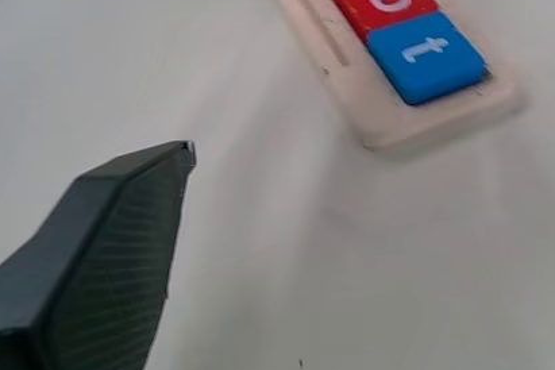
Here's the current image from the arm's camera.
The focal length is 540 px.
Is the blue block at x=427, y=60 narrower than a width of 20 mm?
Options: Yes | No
No
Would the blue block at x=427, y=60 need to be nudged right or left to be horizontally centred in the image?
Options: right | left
left
